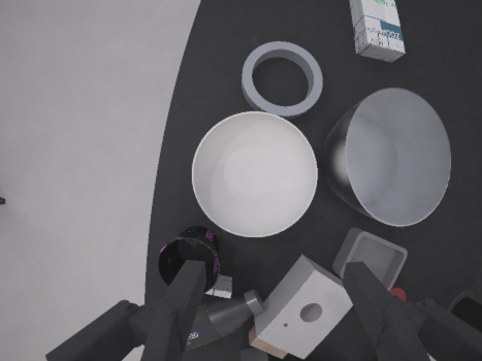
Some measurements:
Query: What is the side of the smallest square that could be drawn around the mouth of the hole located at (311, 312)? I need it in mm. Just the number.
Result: 27
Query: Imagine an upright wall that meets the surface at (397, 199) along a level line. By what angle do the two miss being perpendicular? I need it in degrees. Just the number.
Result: 81
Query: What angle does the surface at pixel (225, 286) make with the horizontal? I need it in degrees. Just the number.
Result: 89
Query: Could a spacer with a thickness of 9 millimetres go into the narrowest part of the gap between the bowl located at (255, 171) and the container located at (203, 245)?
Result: yep
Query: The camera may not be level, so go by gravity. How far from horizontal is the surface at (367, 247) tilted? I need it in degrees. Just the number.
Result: 0
